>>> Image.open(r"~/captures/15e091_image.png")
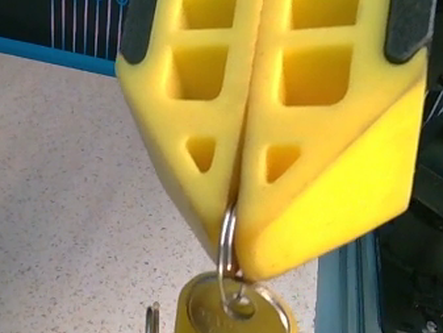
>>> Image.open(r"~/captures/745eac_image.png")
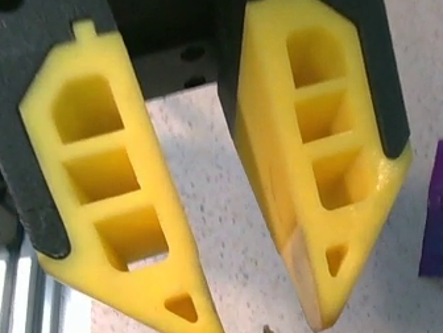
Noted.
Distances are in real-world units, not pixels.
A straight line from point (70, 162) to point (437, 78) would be 19 inches long.
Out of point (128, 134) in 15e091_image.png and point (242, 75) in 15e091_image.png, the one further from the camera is point (128, 134) in 15e091_image.png.
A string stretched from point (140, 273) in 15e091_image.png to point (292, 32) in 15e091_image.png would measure 15 inches.
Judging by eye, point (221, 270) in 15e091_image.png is 3 inches from the camera.
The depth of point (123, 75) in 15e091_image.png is 4 inches.
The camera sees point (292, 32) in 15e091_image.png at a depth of 3 inches.
